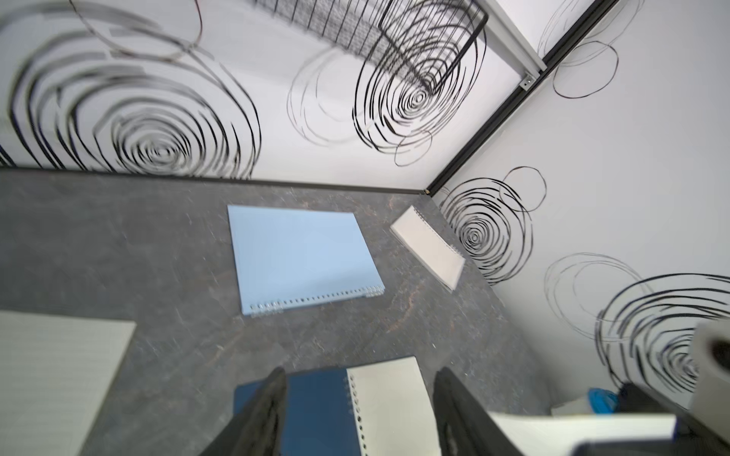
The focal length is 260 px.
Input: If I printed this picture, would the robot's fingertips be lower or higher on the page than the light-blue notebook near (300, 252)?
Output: lower
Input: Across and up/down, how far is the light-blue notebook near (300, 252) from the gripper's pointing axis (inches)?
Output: left: 4.4, down: 6.0
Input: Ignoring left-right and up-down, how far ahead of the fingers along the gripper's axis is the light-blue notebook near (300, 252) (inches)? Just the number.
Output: 13.0
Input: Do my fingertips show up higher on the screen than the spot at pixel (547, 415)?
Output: yes
